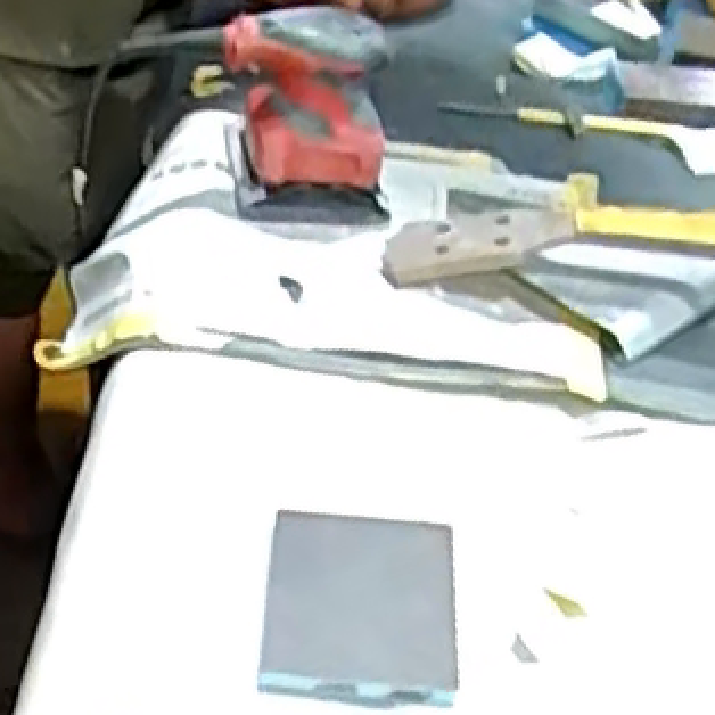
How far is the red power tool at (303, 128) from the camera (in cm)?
94.5
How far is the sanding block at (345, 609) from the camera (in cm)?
69.6
